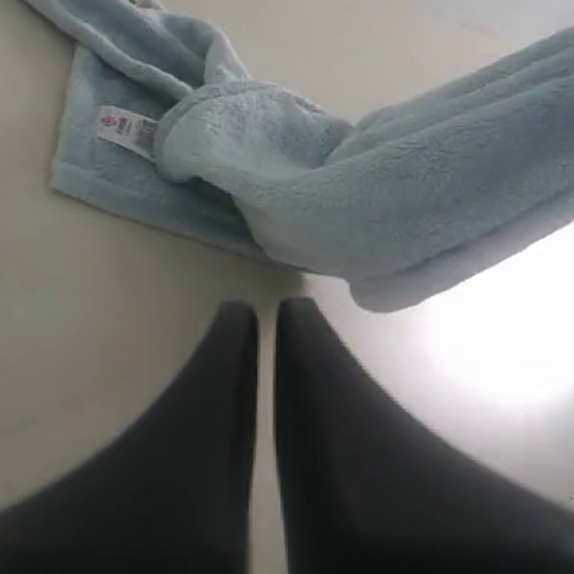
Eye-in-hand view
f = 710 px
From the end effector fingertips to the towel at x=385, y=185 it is 279 millimeters.
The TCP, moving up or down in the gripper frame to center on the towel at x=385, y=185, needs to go 60 millimeters down.
